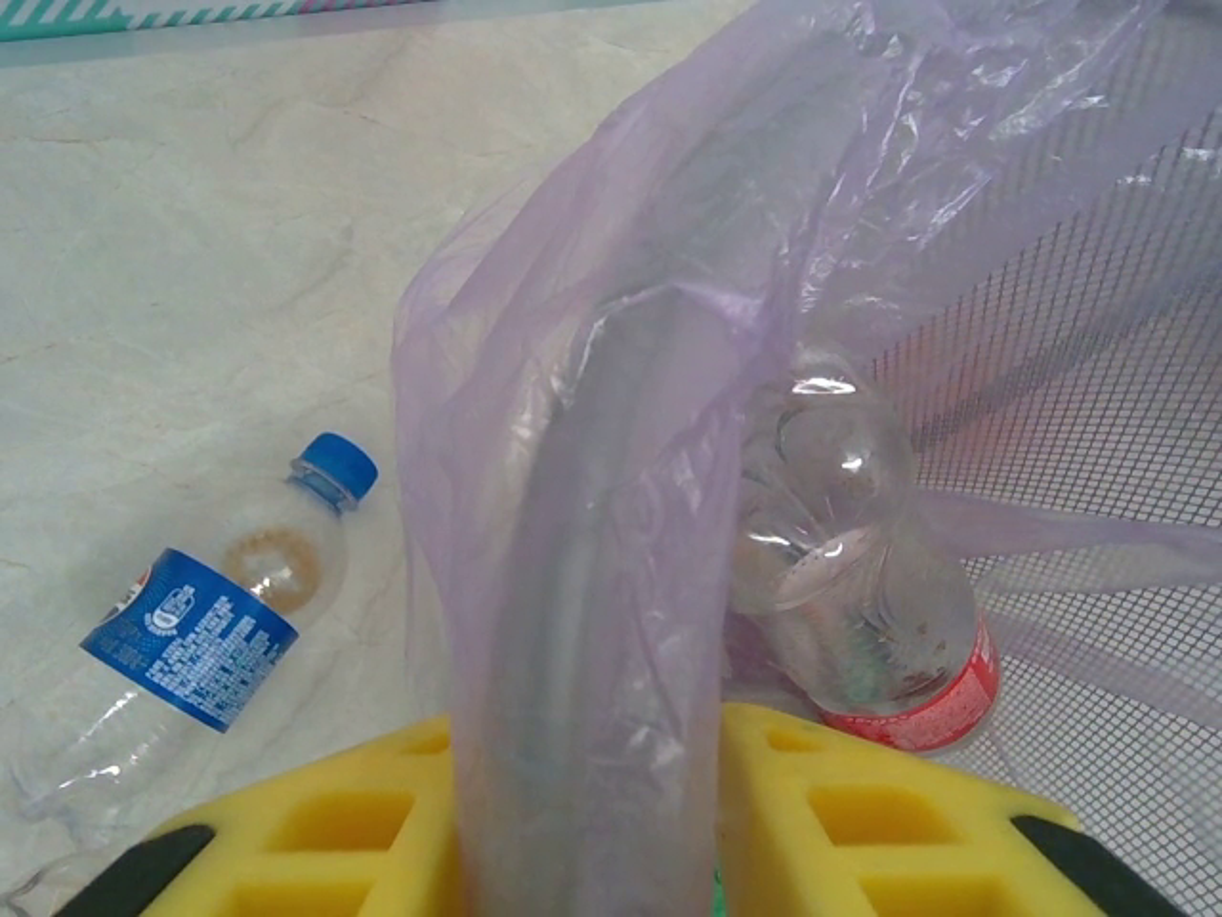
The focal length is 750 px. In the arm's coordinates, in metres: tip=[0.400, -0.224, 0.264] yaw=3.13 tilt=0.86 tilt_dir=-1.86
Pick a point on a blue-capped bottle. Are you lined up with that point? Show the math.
Blue-capped bottle: at (180, 654)
Where the gripper would land, going straight down: (425, 748)
Offset right in the picture: about -0.086 m
Offset up in the picture: about 0.029 m
Picture right, in the arm's axes = (cos(yaw), sin(yaw)) = (cos(3.13), sin(3.13)) = (-1.000, 0.012)
Picture up, in the arm's axes = (-sin(yaw), cos(yaw)) = (-0.012, -1.000)
Move = offset right * picture right + offset up * picture up = -0.086 * (-1.000, 0.012) + 0.029 * (-0.012, -1.000) = (0.086, -0.030) m
Goal = tip + move = (0.400, -0.224) + (0.086, -0.030) = (0.486, -0.254) m
Length of the move = sqrt(0.086^2 + (-0.030)^2) = 0.091 m
Lined up (within 0.02 m)? 0.091 >= 0.02, so no
